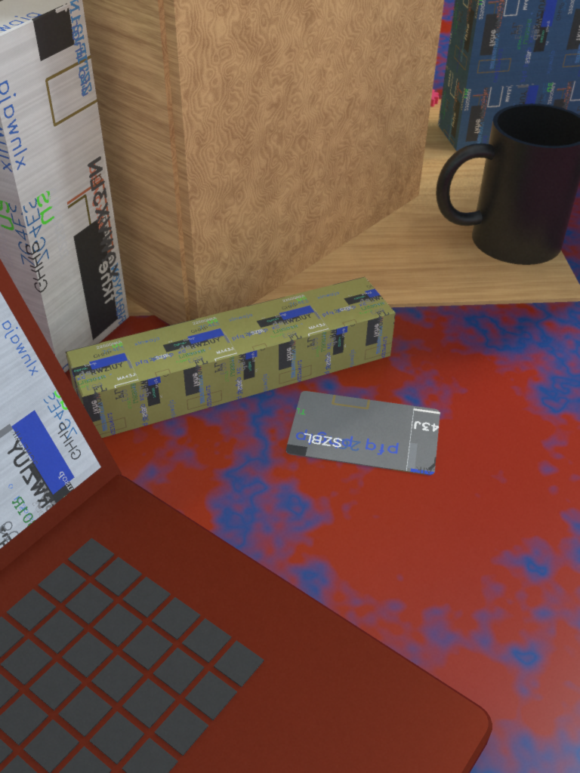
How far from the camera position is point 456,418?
20.32 inches

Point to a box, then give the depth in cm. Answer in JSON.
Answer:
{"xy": [230, 355], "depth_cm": 50.0}

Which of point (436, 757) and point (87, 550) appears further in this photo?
point (87, 550)

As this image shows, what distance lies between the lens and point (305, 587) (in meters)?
0.427

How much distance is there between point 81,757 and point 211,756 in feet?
0.173

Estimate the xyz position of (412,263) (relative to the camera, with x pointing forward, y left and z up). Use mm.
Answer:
(631, -91, 91)

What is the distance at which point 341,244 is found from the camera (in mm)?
646

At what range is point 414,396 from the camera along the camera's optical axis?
530 mm

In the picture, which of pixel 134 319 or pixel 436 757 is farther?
pixel 134 319

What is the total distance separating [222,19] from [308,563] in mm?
288

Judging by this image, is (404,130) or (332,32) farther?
(404,130)

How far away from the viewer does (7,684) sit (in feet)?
1.224

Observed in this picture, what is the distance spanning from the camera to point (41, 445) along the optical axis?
1.418 feet

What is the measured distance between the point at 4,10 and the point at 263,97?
0.491 feet

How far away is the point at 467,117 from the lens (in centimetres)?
73.9

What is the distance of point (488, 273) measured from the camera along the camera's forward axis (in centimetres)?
62.3

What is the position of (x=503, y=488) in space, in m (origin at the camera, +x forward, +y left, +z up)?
(0.476, -0.119, -0.057)

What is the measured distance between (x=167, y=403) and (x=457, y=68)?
42.5cm
